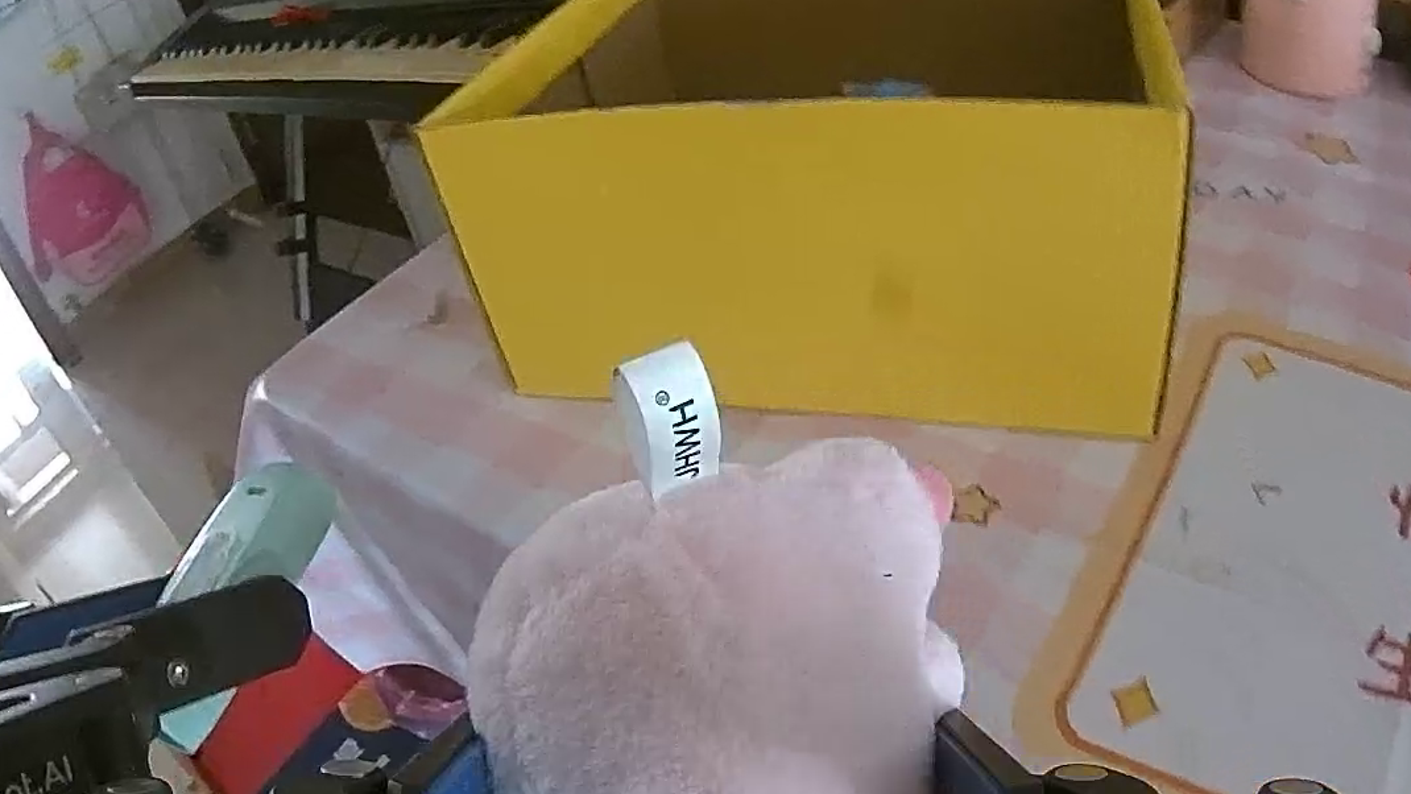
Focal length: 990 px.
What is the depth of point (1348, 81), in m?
0.45
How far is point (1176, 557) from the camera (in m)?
0.27
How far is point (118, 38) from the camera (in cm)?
194.7
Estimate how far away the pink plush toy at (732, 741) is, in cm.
12.0
